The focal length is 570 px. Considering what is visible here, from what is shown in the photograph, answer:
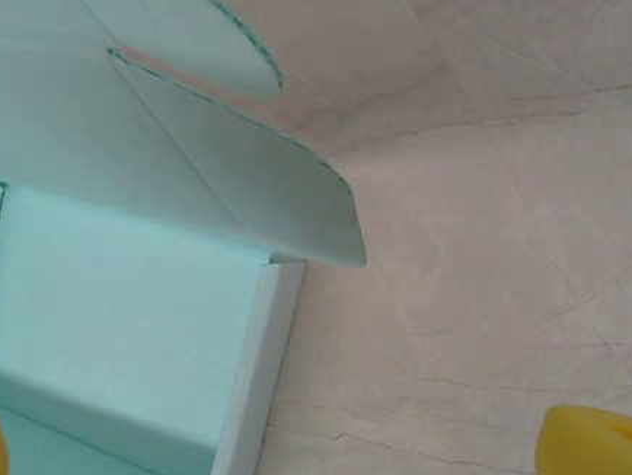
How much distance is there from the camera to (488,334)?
203 millimetres

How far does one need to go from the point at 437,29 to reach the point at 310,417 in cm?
14.9

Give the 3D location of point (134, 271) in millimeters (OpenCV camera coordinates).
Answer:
(-76, 14, 234)

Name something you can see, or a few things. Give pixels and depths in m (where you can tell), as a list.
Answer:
- tray (114, 322): 0.235 m
- lid (150, 149)

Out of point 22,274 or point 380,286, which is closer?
point 380,286

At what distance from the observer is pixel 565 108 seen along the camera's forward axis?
0.199 meters

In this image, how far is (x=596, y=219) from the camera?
19.6cm

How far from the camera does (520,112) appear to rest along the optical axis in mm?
203

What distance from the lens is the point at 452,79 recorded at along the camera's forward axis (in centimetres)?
20.8

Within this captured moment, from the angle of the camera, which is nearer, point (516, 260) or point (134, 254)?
point (516, 260)

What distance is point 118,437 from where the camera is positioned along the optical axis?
233 millimetres

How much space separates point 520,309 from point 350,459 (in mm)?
81

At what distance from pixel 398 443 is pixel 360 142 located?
0.359 feet

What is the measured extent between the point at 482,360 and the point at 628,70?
0.351ft

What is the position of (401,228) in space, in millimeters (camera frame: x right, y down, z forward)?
(30, -4, 210)

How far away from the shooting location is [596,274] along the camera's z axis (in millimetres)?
195

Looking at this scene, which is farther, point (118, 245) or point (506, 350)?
point (118, 245)

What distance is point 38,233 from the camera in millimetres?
246
